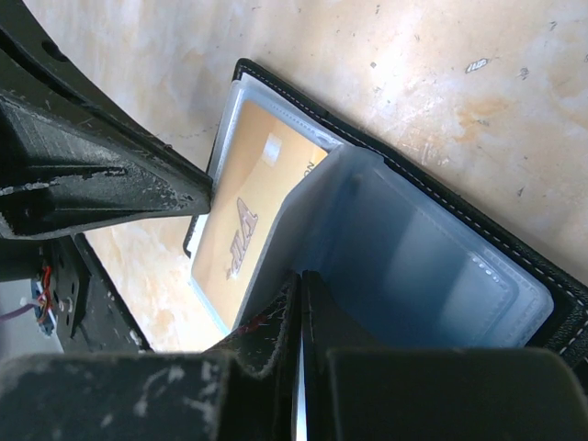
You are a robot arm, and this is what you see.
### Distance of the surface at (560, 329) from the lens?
Approx. 9 centimeters

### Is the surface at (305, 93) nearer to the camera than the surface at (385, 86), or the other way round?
The surface at (385, 86)

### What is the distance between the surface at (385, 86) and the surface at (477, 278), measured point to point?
Approx. 7 centimeters

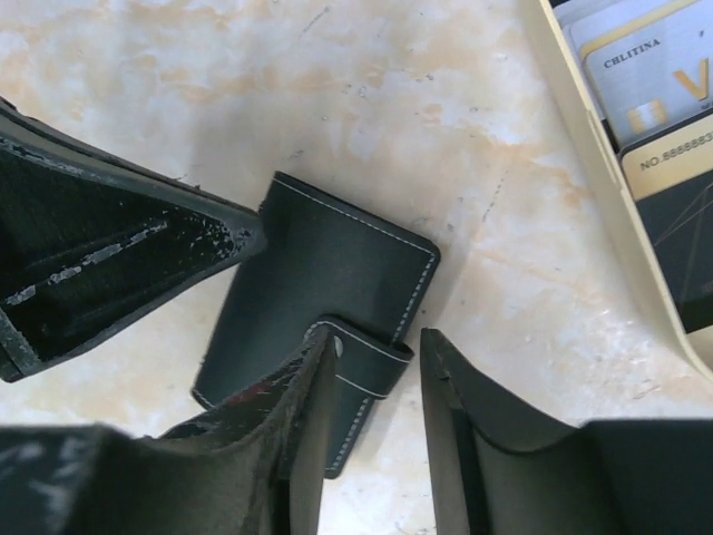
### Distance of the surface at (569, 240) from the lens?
Approx. 18 centimeters

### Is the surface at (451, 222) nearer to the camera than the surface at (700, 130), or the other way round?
The surface at (700, 130)

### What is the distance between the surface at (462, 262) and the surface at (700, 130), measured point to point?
Approx. 9 centimeters

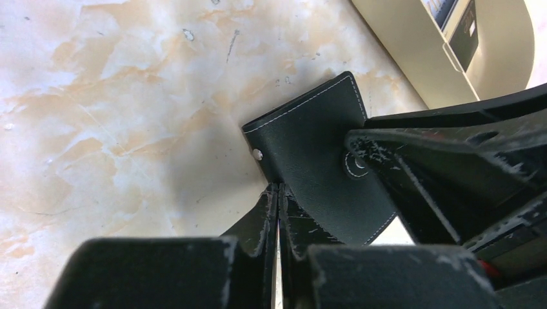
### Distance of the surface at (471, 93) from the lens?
Approx. 18 centimeters

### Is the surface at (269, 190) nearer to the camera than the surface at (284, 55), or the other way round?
The surface at (269, 190)

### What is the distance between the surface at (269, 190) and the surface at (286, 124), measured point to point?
Approx. 4 centimeters

